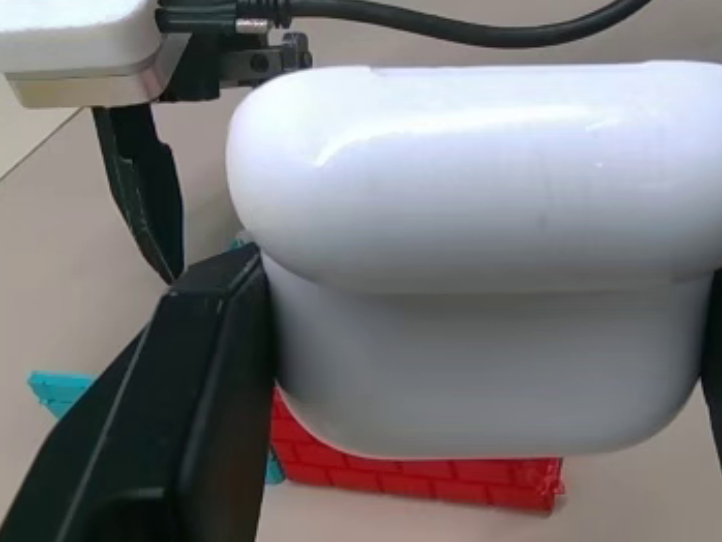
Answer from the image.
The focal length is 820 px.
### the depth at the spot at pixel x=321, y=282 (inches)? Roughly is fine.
Around 3 in

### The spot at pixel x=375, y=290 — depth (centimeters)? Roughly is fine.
Around 8 cm

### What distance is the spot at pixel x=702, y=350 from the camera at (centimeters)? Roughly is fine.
Around 9 cm

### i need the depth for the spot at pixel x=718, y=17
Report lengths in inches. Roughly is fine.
Around 16 in

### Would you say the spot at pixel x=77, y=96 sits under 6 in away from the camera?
No

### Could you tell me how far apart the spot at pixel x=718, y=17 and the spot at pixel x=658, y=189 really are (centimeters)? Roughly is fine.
Around 38 cm

